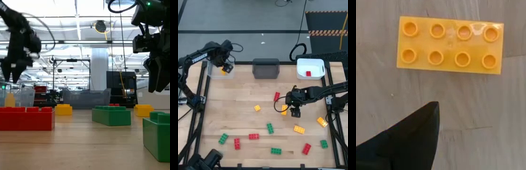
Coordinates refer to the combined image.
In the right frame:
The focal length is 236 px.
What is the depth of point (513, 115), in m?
0.162
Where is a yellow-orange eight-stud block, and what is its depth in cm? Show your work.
Location: (450, 46)
Opposite edges: (398, 41), (502, 49)
Span in pixels = sqrt((502 - 398)**2 + (49 - 41)**2) = 104 px
True span ~ 6.1 cm
Depth = focal length * true span / span in pixels = 236 * 6.1 / 104 = 13.8 cm
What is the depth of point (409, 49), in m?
0.136
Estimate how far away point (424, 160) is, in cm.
8.3
